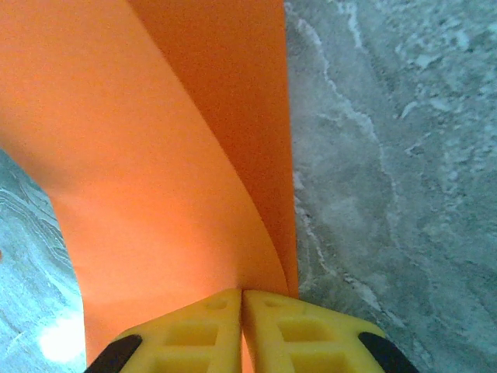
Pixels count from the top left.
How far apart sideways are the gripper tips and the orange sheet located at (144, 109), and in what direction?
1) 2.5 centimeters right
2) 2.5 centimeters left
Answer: 2
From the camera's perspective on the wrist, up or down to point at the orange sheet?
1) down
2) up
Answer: 2
